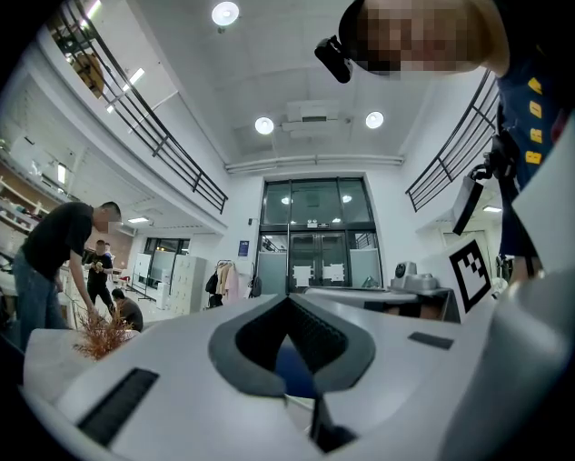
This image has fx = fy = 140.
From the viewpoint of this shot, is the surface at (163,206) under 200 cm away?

nope

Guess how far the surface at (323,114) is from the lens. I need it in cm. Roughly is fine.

276 cm

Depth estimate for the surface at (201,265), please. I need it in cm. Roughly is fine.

348 cm

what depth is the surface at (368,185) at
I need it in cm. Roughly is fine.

397 cm

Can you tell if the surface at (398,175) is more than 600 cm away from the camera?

nope

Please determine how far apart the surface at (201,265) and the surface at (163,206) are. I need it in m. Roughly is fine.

1.88 m

